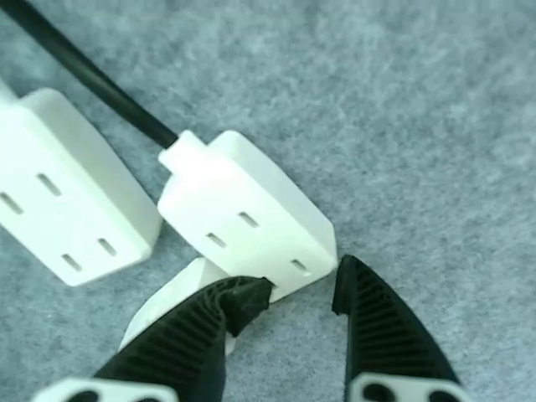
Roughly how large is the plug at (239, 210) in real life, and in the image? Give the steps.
Physical size ≈ 7.5 cm
Edge pixels: (173, 144), (311, 282)
Size in pixels = √((311 - 173)² + (282 - 144)²) = 195 px
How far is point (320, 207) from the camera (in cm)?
16.7
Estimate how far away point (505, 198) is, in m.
0.166
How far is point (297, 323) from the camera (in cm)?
20.0
